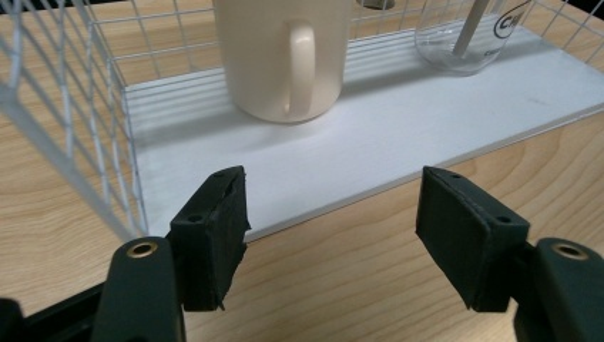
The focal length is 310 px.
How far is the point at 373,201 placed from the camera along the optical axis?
20.1 cm

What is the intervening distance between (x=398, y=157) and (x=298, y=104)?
80 mm

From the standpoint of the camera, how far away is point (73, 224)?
0.18 m

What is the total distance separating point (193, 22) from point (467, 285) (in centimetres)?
34.3

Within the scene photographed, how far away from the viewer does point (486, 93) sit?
0.817 ft

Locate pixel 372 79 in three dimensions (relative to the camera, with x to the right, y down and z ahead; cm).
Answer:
(5.7, -7.5, 25.3)

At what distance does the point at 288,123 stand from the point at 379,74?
9.6cm

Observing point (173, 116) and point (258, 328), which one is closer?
point (258, 328)

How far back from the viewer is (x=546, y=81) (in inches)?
10.41

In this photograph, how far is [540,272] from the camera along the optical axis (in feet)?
0.20

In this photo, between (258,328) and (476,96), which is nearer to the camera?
(258,328)

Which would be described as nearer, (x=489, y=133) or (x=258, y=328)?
(x=258, y=328)

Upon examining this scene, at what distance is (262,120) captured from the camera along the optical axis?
0.22 m

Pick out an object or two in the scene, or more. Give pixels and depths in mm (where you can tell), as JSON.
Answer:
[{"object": "clear glass", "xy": [467, 36]}, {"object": "cream mug", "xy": [281, 57], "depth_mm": 168}]

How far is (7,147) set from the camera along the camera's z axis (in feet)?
0.69

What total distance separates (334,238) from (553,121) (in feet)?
0.65

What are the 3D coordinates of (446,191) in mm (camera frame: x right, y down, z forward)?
(40, 6, 85)

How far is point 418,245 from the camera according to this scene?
183 mm
